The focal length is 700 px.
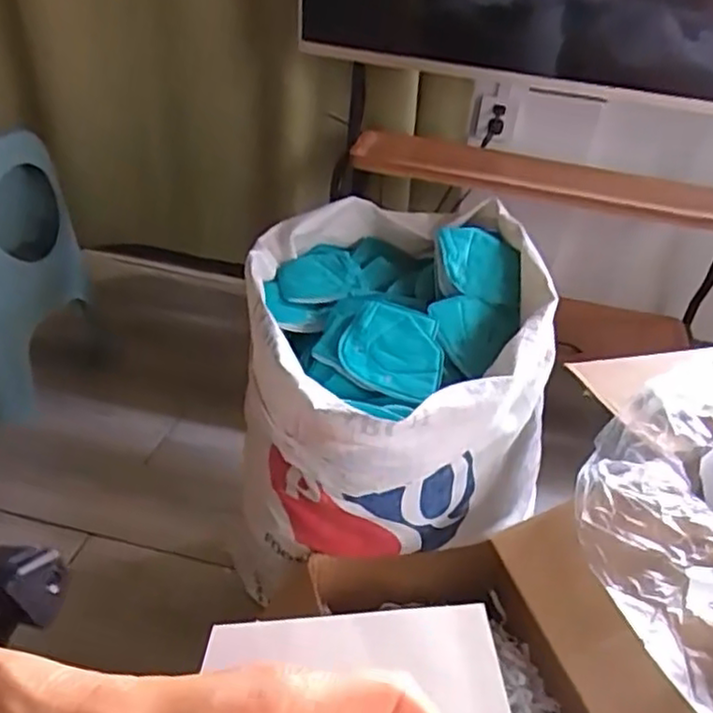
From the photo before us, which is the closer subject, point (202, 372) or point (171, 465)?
point (171, 465)

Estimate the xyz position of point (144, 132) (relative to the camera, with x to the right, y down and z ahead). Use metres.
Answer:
(-0.509, -0.522, 1.811)

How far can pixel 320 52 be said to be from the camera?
57.42 inches

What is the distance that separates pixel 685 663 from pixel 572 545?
0.470 ft

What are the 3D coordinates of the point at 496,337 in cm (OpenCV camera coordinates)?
(16.2, -1.5, 81.4)

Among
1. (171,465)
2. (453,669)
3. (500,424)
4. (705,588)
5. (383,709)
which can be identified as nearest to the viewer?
(383,709)

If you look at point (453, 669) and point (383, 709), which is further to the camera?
point (453, 669)

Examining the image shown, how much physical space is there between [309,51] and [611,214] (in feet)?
2.230

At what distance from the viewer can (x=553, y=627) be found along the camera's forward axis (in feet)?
2.037

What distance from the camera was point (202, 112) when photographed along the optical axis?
1772 mm

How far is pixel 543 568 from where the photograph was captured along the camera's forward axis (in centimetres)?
65.9

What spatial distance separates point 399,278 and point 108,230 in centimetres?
120.6

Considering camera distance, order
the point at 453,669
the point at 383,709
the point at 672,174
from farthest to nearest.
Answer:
1. the point at 672,174
2. the point at 453,669
3. the point at 383,709

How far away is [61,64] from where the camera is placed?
1.754 meters

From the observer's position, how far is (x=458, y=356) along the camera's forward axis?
0.806 metres

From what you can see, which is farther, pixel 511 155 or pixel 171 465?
pixel 511 155

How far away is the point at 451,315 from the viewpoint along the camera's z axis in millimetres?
819

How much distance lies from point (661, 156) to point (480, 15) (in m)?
0.775

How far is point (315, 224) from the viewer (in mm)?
963

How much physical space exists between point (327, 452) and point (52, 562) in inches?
15.54

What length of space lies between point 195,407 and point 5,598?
1.464m

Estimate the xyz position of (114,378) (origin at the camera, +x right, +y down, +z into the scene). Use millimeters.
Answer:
(-599, 71, 1774)

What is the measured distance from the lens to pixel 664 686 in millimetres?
545
